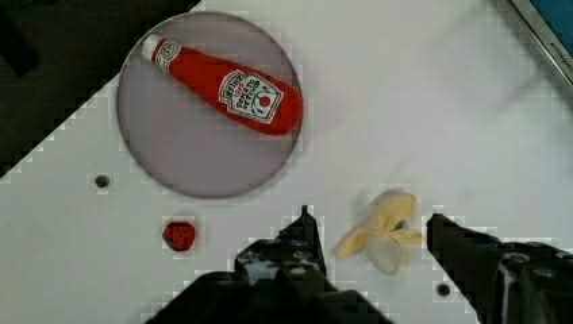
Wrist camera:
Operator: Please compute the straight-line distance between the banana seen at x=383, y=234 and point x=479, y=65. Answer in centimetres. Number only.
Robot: 27.3
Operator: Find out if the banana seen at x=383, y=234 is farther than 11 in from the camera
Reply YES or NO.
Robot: YES
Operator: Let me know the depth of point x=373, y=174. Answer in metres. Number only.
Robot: 0.579
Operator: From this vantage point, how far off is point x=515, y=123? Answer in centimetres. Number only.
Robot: 58.9
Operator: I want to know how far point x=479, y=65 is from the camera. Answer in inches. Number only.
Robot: 23.1
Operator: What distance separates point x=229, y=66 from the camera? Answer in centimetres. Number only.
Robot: 51.8
